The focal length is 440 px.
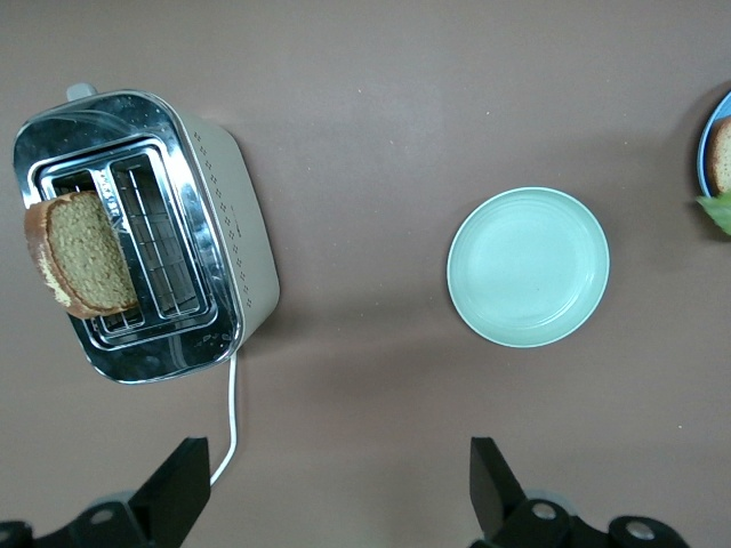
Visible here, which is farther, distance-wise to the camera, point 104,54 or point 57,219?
point 104,54

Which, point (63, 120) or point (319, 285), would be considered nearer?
point (63, 120)

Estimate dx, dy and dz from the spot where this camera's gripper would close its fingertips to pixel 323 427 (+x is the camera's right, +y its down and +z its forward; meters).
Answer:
(-0.052, 0.141, 0.439)

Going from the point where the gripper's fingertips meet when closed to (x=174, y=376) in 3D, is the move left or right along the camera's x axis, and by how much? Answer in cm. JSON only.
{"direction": "left", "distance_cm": 16.7}

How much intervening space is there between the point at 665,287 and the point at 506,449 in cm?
29.9

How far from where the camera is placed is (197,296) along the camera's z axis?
1.275 ft

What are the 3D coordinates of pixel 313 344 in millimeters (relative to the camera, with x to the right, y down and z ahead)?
(-73, 86, 583)

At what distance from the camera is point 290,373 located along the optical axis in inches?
23.24

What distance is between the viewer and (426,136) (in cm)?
53.7

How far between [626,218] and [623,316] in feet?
0.418

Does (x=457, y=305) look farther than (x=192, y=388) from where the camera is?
No

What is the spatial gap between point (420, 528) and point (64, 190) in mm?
604

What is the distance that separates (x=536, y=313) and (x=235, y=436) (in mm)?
433

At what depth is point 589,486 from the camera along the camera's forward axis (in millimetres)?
615

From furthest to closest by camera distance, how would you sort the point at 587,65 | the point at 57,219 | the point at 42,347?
the point at 42,347
the point at 587,65
the point at 57,219

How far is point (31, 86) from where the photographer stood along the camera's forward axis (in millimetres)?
531

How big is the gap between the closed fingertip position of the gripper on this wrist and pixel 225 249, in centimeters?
26.8

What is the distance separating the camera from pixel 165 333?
0.391 m

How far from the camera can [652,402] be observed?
1.946 ft

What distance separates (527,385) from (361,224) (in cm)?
30.8

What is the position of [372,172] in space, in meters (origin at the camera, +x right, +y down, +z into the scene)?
(0.004, -0.131, 0.546)

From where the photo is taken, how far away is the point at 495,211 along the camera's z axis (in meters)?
0.544

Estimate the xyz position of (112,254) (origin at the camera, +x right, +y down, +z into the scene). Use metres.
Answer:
(-0.230, -0.022, 0.394)

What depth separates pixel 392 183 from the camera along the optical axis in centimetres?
54.7

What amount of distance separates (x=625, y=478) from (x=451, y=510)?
246 mm

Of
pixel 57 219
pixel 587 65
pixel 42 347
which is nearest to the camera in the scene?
pixel 57 219

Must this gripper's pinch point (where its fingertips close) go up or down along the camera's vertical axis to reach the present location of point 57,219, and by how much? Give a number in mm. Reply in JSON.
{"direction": "up", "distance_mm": 109}
